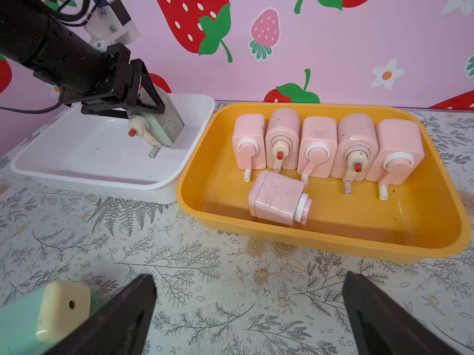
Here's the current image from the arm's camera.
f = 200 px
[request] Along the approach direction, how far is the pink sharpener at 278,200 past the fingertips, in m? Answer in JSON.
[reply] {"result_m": 0.141}
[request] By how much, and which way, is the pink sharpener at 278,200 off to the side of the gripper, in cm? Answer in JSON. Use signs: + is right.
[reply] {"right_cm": 3.5}
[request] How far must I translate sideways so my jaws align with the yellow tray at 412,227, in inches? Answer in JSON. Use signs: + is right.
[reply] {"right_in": 9.1}
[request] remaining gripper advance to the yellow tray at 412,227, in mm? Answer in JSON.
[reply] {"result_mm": 159}
